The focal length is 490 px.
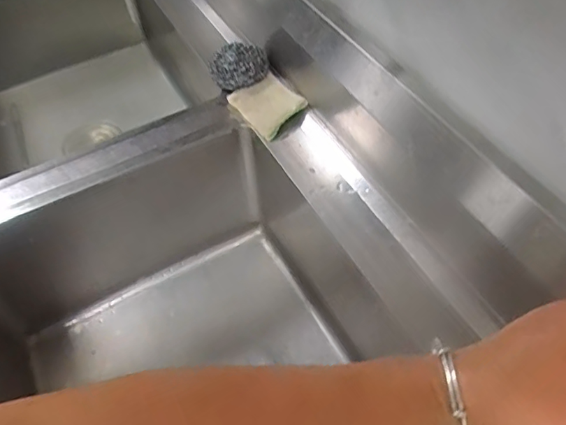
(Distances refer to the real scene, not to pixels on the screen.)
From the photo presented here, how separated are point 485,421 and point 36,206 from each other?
55.9 centimetres

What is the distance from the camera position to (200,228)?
0.793m

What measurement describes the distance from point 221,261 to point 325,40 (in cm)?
40.4

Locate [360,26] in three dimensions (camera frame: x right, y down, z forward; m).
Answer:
(0.089, -0.212, 0.560)

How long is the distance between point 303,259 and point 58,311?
387mm

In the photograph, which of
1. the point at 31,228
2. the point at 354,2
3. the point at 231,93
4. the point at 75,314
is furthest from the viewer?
the point at 75,314

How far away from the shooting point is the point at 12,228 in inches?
24.05

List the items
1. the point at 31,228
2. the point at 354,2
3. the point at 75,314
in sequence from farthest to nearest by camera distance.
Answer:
the point at 75,314, the point at 31,228, the point at 354,2

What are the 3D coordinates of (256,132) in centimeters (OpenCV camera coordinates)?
(-3.6, -10.6, 65.2)

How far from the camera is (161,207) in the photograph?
28.40 inches

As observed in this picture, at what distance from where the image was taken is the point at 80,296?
757 mm

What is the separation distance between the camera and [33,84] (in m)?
1.023

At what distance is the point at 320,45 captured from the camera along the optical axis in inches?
22.92

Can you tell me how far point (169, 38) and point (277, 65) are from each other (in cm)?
48.1

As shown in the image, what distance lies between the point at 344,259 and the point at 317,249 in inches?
2.38

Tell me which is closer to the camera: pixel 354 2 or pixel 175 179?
pixel 354 2

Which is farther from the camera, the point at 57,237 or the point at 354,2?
the point at 57,237

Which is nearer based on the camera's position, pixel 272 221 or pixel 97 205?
pixel 97 205

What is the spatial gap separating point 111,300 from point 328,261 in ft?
1.140

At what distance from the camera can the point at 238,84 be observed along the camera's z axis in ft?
2.264

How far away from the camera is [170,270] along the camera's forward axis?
80.4 cm

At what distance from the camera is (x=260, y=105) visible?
66.9 cm

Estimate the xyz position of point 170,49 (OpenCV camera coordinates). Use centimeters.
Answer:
(-26.4, -38.0, 114.8)
